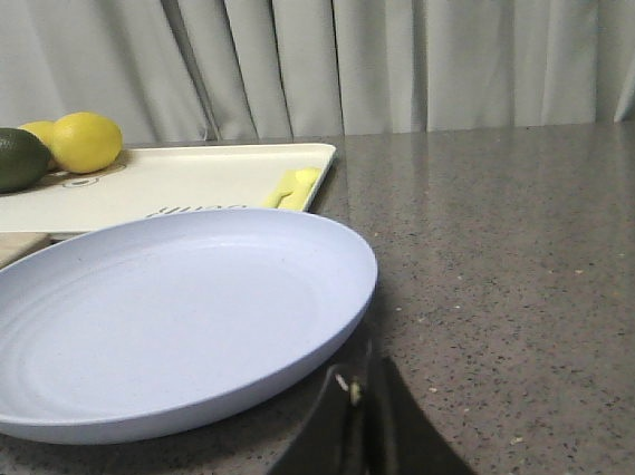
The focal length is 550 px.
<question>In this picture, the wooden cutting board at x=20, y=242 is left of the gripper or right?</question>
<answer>left</answer>
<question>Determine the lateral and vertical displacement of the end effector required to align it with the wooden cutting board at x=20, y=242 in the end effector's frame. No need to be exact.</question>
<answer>left 26 cm, down 7 cm</answer>
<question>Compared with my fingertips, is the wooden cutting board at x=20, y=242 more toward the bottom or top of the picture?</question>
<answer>top</answer>
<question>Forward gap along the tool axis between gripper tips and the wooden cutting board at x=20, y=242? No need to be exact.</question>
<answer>approx. 30 cm</answer>
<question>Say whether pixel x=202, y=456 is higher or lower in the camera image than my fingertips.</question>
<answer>lower</answer>
